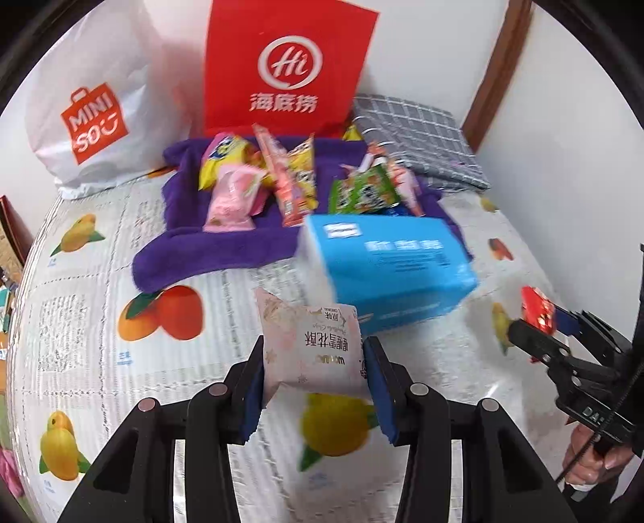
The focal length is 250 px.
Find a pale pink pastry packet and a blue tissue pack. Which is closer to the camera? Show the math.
Pale pink pastry packet: pixel (312, 345), depth: about 9.5 cm
Blue tissue pack: pixel (403, 269), depth: about 17.5 cm
Compare the depths: 9.5 < 17.5
Answer: pale pink pastry packet
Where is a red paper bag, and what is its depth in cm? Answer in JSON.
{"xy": [278, 68], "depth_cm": 23.1}
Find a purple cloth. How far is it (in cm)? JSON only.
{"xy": [186, 251], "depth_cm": 17.9}
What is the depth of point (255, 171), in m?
0.21
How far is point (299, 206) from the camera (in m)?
0.24
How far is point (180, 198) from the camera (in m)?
0.21
